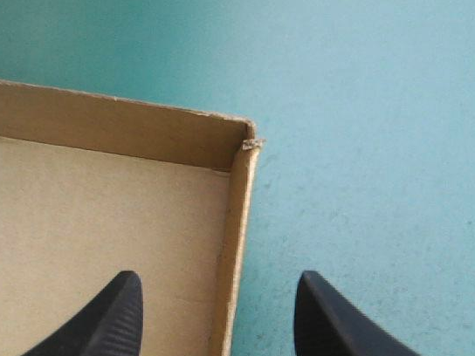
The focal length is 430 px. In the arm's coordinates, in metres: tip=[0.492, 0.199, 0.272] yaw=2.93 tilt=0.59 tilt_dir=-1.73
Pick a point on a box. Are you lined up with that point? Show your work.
Box: pixel (65, 188)
Going straight down, the gripper lands at: (218, 294)
Gap right in the picture ~ -0.111 m
Gap up in the picture ~ 0.071 m
Picture right, in the arm's axes = (cos(yaw), sin(yaw)) = (cos(2.93), sin(2.93)) = (-0.978, 0.210)
Picture up, in the arm's axes = (-sin(yaw), cos(yaw)) = (-0.210, -0.978)
Move = gap right * picture right + gap up * picture up = -0.111 * (-0.978, 0.210) + 0.071 * (-0.210, -0.978) = (0.094, -0.093) m
Goal = tip + move = (0.492, 0.199) + (0.094, -0.093) = (0.586, 0.106) m
Length of the move = sqrt(0.094**2 + (-0.093)**2) = 0.132 m
Lined up (within 0.02 m)? 0.132 >= 0.02, so no
